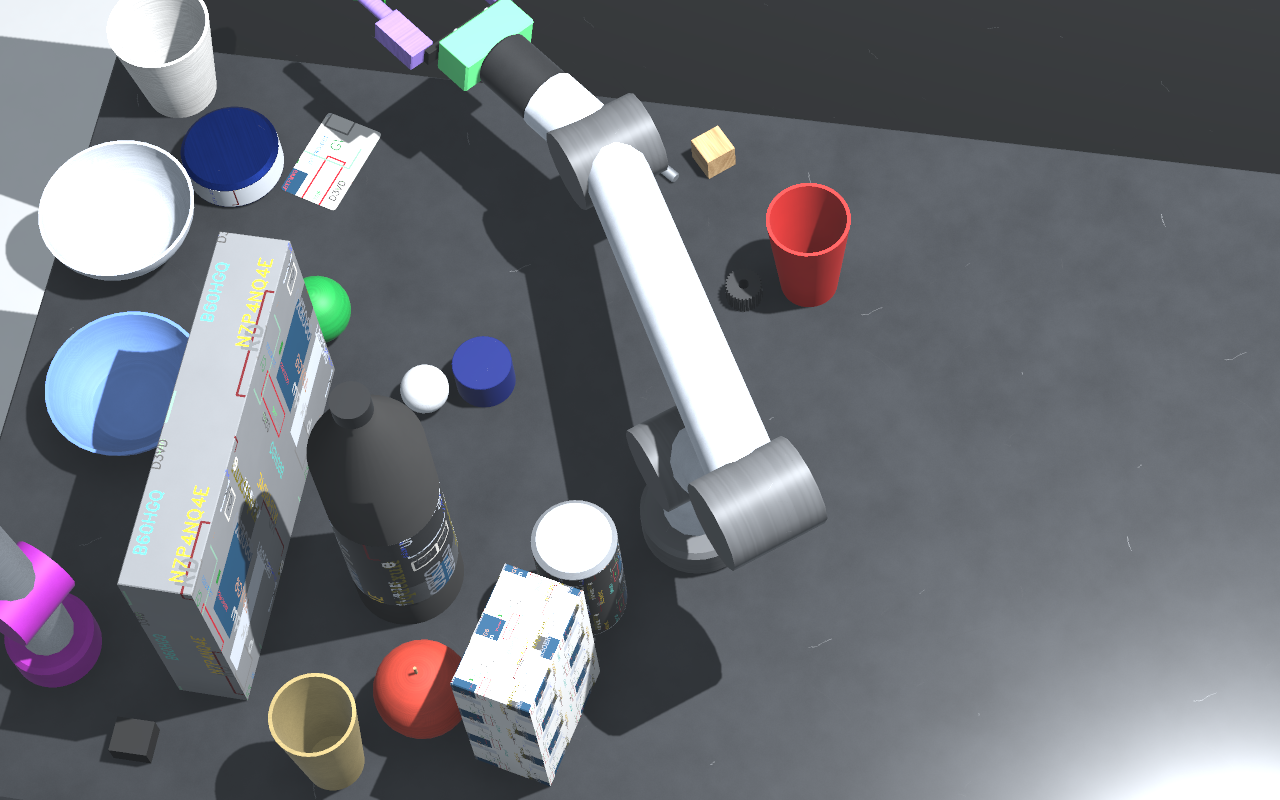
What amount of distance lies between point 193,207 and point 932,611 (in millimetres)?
709

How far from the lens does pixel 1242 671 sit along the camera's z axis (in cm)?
213.4

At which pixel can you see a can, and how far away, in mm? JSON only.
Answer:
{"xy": [232, 156], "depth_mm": 2361}

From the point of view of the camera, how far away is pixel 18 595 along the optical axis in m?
2.074

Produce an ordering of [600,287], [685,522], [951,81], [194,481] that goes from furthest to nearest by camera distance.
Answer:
[951,81] → [600,287] → [685,522] → [194,481]

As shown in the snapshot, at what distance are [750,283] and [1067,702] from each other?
0.438 m

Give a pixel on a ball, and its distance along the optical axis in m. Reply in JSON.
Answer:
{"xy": [424, 389], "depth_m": 2.246}

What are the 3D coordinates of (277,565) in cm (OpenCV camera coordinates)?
(-29.0, 13.2, 220.6)

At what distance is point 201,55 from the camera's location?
2.353 metres

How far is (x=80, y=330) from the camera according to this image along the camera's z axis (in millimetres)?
2289

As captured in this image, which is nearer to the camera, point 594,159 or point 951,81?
point 594,159

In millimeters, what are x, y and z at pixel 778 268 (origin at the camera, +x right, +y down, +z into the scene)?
(114, -108, 2263)

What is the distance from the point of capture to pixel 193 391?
6.745 feet

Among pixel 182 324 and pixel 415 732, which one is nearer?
pixel 415 732

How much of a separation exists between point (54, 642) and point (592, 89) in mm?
806

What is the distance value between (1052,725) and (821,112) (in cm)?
72.8

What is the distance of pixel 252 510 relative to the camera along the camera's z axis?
2111 mm

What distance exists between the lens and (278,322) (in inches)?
83.07

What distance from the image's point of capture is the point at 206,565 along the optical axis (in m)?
2.009
